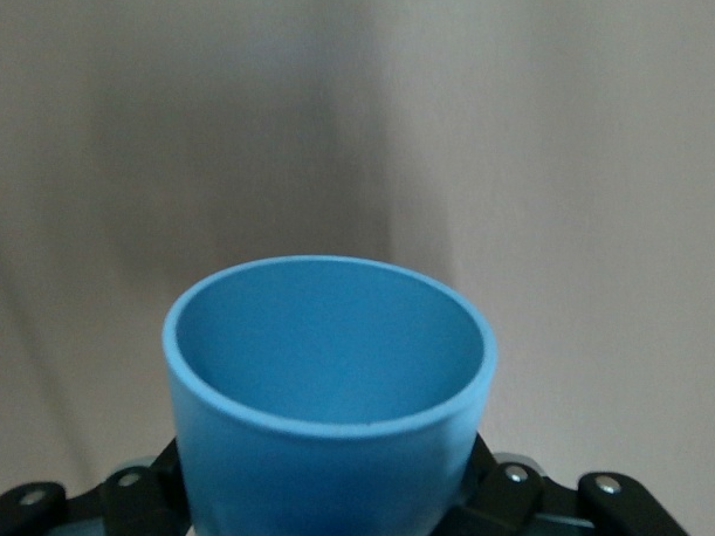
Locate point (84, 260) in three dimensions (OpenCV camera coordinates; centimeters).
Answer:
(-12.2, -0.3, 20.3)

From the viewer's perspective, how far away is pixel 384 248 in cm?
20.1

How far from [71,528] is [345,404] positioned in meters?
0.085

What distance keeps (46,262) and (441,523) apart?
20.0 cm

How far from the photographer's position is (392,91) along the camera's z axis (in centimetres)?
20.0

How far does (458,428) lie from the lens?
0.322 ft

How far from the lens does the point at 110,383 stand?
7.97 inches

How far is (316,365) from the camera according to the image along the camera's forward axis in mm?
156

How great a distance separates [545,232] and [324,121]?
110mm

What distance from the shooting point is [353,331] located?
6.01 inches

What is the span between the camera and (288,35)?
0.658 feet

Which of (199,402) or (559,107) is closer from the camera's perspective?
(199,402)

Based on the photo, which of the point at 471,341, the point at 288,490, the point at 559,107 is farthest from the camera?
the point at 559,107

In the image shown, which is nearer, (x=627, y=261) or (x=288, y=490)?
(x=288, y=490)

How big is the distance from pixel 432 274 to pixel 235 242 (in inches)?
3.48

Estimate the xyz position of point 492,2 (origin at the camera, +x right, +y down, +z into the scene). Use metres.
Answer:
(0.059, -0.116, 0.196)

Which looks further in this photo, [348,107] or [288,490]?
[348,107]

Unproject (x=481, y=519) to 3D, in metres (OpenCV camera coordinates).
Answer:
(0.025, 0.051, 0.090)

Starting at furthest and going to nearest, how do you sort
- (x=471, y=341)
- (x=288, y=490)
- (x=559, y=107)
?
1. (x=559, y=107)
2. (x=471, y=341)
3. (x=288, y=490)

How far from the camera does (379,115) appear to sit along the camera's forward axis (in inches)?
7.87

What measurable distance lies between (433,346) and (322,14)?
0.506 ft

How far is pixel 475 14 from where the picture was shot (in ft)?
0.647

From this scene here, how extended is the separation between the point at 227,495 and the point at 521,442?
149mm
